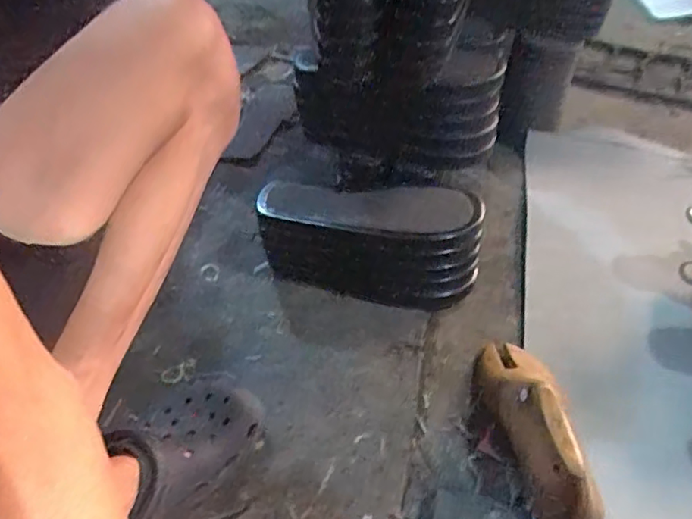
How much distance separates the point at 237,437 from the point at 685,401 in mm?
454

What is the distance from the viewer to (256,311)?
697 mm

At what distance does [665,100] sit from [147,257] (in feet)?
3.167

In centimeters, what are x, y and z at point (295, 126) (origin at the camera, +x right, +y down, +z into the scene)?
(-8.2, -21.8, 94.5)

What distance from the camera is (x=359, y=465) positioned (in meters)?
0.529

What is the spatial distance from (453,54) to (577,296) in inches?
12.78

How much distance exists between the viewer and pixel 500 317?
2.231ft

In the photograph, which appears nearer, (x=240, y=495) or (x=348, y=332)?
(x=240, y=495)

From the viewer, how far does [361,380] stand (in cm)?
60.5

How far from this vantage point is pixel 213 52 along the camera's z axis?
46.3 centimetres

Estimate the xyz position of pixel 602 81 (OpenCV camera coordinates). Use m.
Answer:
(0.528, -0.366, 1.187)

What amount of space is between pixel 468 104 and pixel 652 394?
0.379 meters

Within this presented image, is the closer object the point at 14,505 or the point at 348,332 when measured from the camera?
the point at 14,505

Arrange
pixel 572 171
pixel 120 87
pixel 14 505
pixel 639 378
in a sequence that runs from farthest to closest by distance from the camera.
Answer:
pixel 572 171 → pixel 639 378 → pixel 120 87 → pixel 14 505

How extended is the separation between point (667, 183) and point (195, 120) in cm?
67.8

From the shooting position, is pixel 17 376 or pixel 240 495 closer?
pixel 17 376

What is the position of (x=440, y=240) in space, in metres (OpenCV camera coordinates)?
(0.102, -0.020, 0.616)

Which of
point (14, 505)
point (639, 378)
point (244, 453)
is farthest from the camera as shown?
point (639, 378)

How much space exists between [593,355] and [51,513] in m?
0.572

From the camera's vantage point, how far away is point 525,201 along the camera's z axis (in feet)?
2.712

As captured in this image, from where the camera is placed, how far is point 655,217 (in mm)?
774

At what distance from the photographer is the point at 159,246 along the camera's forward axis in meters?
0.455

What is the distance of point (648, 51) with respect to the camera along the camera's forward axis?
3.918 feet
